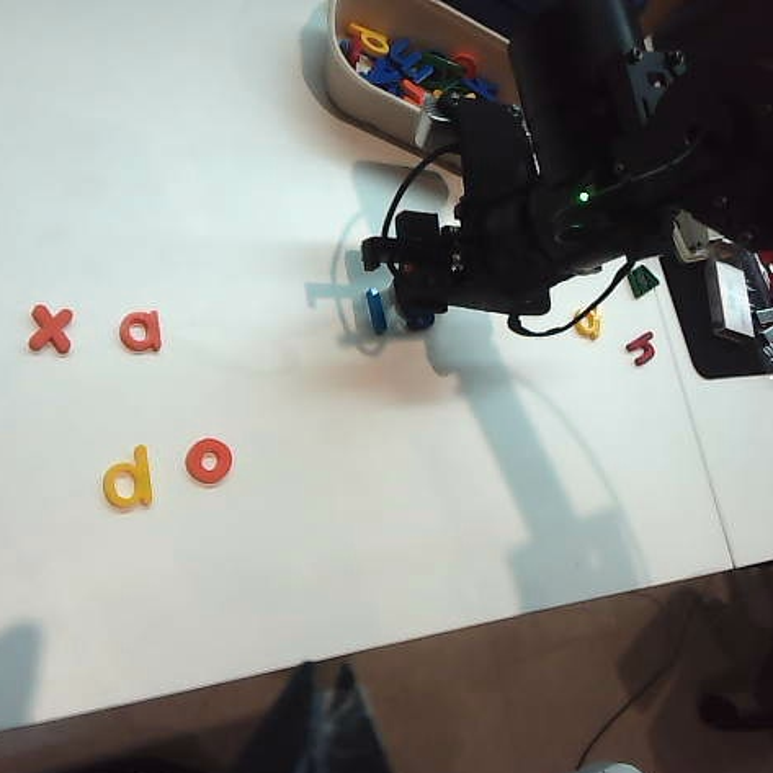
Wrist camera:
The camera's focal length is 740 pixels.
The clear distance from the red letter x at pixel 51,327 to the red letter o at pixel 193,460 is 3 inches.
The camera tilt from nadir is 34°.
